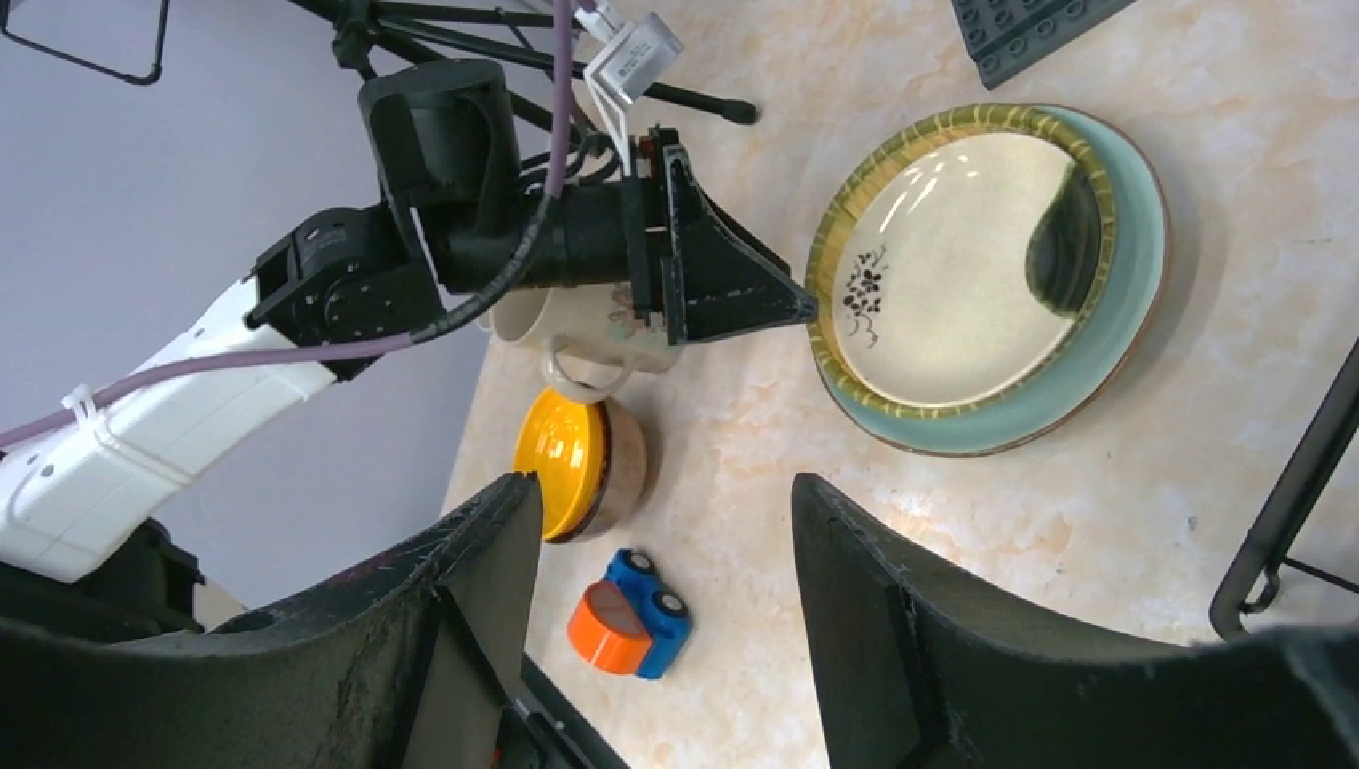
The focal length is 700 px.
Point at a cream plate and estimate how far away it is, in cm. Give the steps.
Pixel: (965, 271)
Edge pixels: (967, 136), (967, 402)
Apparent size = 402 − 136 = 266 px
True size ≈ 14.5 cm
Distance from the camera = focal length × true size / apparent size = 700 × 14.5 / 266 = 38.2 cm
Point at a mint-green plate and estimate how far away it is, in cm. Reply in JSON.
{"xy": [997, 428], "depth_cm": 34.9}
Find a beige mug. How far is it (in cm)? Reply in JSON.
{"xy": [563, 321], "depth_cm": 49.5}
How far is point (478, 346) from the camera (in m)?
0.887
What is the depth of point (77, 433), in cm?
33.6
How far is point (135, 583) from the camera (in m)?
0.396
